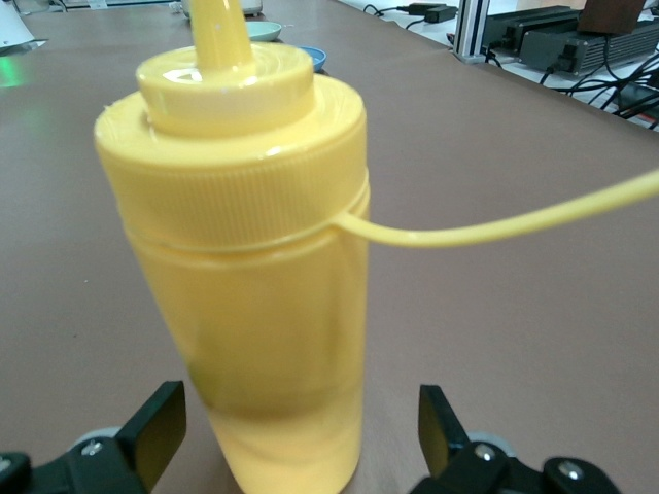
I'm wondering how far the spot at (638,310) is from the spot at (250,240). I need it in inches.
10.6 inches
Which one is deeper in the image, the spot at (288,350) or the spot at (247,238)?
The spot at (288,350)
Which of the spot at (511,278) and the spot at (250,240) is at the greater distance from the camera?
The spot at (511,278)
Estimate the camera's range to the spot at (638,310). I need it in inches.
9.7 inches
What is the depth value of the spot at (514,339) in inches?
9.2 inches
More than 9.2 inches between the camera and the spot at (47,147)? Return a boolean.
True
